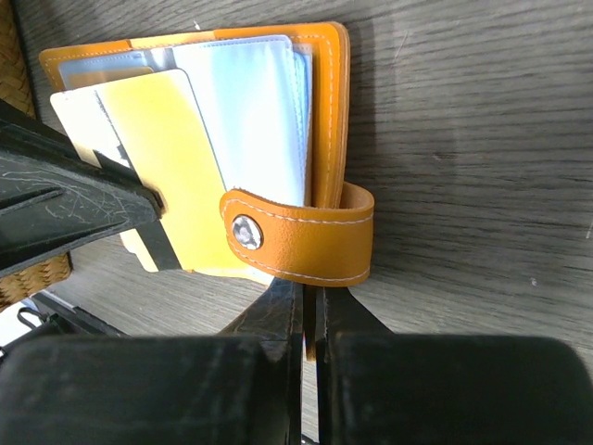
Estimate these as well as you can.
does the spot at pixel (513, 43) sit closer to the lens than the spot at pixel (360, 61) does
(Y/N)
Y.

Which has the lower depth value, the spot at pixel (7, 68) or the spot at pixel (97, 214)?
The spot at pixel (97, 214).

For this image, determine the depth of the spot at pixel (402, 65).
9.8 cm.

The spot at pixel (439, 84) is less than 17 cm from camera, true? (Y/N)
Y.

In three-dimensional space, how far apart are the spot at pixel (513, 43) and the spot at pixel (402, 65)?
2.6 cm.

From where this photo was taken, how far away is the spot at pixel (551, 185)?
8.8 cm.

What's the 3D distance the spot at pixel (7, 68) to the spot at pixel (97, 214)?
12.8 cm.

